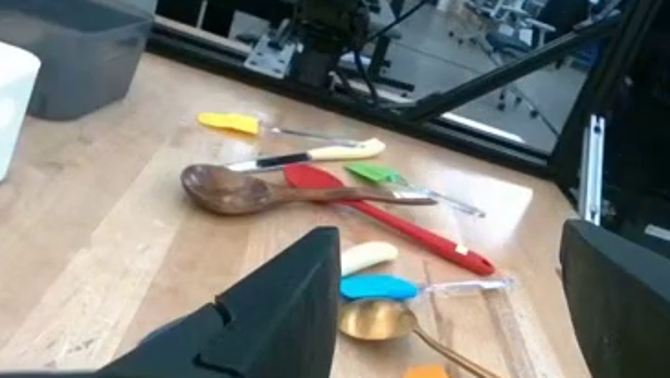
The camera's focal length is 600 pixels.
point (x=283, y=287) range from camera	8.2 centimetres.
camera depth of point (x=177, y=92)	64.5 centimetres.
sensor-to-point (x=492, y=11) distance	446.7 centimetres.
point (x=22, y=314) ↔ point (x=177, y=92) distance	36.8 centimetres.
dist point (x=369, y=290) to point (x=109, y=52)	30.2 centimetres.
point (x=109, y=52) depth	51.3 centimetres.
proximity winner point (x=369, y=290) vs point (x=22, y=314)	Point (x=22, y=314).
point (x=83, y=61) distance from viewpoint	48.8 centimetres.
